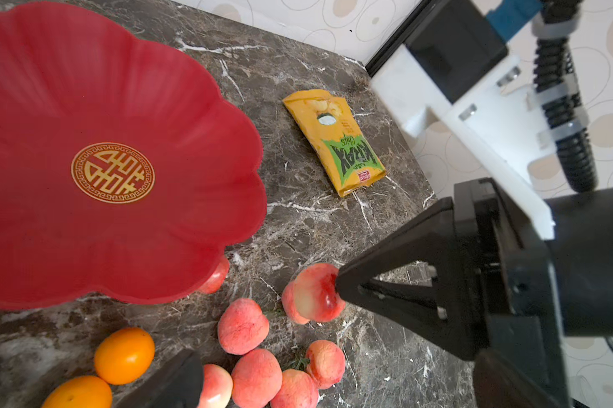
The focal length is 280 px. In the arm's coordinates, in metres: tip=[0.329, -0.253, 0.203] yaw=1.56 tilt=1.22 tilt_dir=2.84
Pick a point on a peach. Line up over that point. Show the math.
Peach: at (241, 323)
Going straight down, the gripper lands at: (184, 402)
Gap right in the image ≈ 0.020 m
Gap up in the image ≈ 0.051 m
Image right, in the arm's axes = (cos(yaw), sin(yaw)) = (cos(1.56), sin(1.56)) = (0.011, 1.000)
Image up, in the arm's axes = (-sin(yaw), cos(yaw)) = (-1.000, 0.011)
Move = gap right * image right + gap up * image up = 0.020 * (0.011, 1.000) + 0.051 * (-1.000, 0.011) = (-0.051, 0.021) m
Target = tip + move = (0.329, -0.253) + (-0.051, 0.021) = (0.278, -0.232) m
Length of the move = sqrt((-0.051)^2 + 0.021^2) = 0.055 m
Lined up before the move (within 0.02 m)? 0.055 >= 0.02, so no
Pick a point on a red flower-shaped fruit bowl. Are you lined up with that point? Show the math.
Red flower-shaped fruit bowl: at (103, 189)
Going straight down, the gripper lands at: (184, 402)
Gap right in the image ≈ -0.112 m
Gap up in the image ≈ 0.140 m
Image right, in the arm's axes = (cos(yaw), sin(yaw)) = (cos(1.56), sin(1.56)) = (0.011, 1.000)
Image up, in the arm's axes = (-sin(yaw), cos(yaw)) = (-1.000, 0.011)
Move = gap right * image right + gap up * image up = -0.112 * (0.011, 1.000) + 0.140 * (-1.000, 0.011) = (-0.141, -0.110) m
Target = tip + move = (0.329, -0.253) + (-0.141, -0.110) = (0.188, -0.363) m
Length of the move = sqrt((-0.141)^2 + (-0.110)^2) = 0.179 m
Lined up (within 0.02 m)? 0.179 >= 0.02, so no
